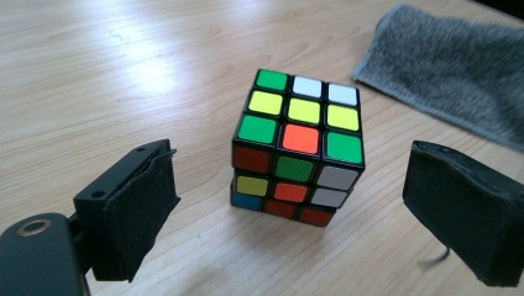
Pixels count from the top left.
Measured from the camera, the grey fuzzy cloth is 0.228 metres away.
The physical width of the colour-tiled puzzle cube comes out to 0.049 metres.
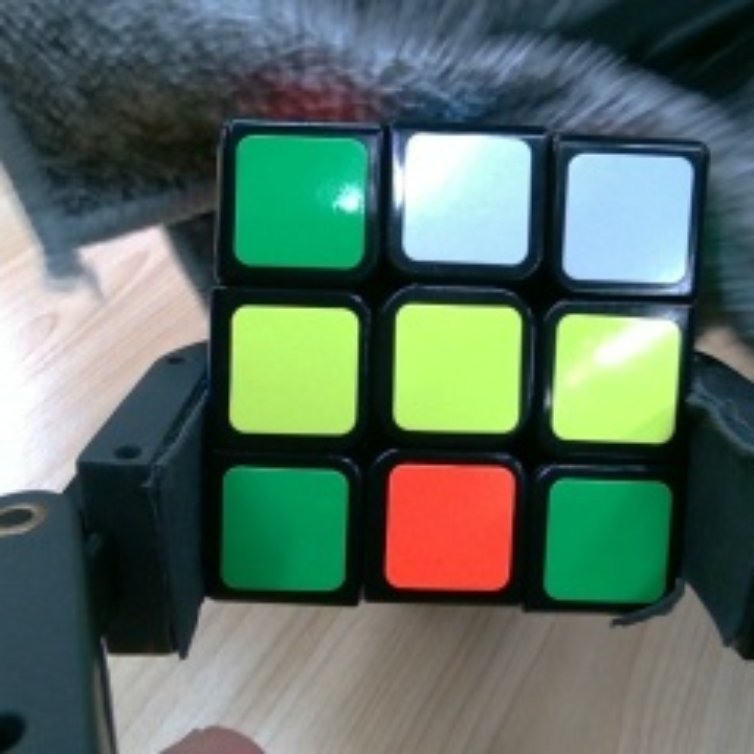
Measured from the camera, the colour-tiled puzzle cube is 0.082 metres away.
